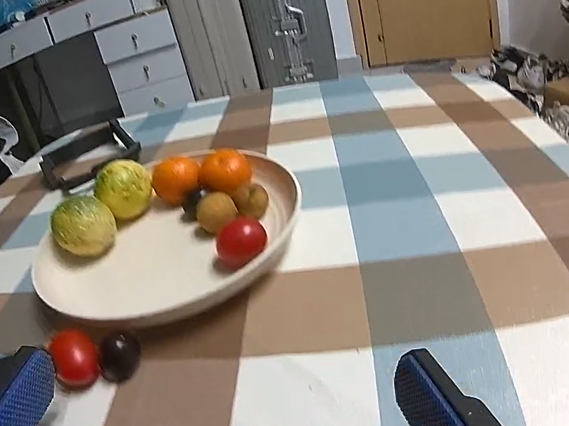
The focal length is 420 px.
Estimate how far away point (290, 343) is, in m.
0.222
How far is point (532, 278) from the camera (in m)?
0.205
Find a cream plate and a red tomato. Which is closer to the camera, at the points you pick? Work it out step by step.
Cream plate: pixel (162, 274), depth ≈ 29.8 cm
Red tomato: pixel (244, 237), depth ≈ 26.5 cm
Comparison: 26.5 < 29.8
Closer: red tomato
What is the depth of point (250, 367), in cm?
21.6
